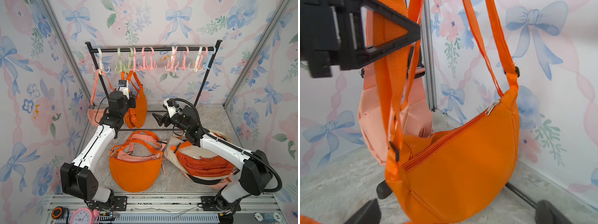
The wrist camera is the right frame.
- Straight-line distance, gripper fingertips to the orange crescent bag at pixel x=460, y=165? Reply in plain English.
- The Euclidean distance from the gripper fingertips to the orange crescent bag at pixel x=460, y=165 is 9.2 inches.
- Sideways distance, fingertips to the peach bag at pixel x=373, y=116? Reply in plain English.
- The side-to-side move that centers the gripper on the peach bag at pixel x=373, y=116 is 9.3 inches to the left.
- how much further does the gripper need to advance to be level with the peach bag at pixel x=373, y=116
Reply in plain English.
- Moving straight along its axis, the tool tip reaches the level of the peach bag at pixel x=373, y=116 after 13.6 inches.
